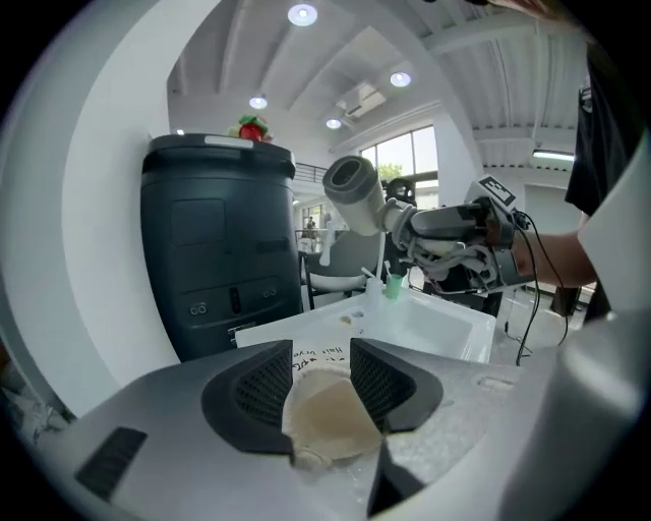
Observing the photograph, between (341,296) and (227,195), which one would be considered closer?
(227,195)

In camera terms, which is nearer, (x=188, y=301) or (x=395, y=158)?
(x=188, y=301)

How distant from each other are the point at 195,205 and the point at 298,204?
6.490m

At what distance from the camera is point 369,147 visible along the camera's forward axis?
562.6cm

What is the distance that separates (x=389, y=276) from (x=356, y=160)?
529 mm

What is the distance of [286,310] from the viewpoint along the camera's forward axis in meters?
0.576

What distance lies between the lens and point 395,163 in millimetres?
4921

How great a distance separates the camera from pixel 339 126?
5.057m

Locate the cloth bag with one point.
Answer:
(328,418)

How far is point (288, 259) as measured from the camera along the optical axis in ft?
1.843

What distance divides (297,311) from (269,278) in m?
0.215

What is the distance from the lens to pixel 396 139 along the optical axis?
457.0cm

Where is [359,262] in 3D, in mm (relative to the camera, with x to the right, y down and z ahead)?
(186, 4, 800)

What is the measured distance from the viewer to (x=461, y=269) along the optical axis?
160 mm

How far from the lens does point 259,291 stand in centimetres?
49.0

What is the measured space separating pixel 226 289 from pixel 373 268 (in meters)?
0.745

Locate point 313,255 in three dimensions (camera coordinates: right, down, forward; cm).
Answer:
(-5.5, -2.8, 80.5)
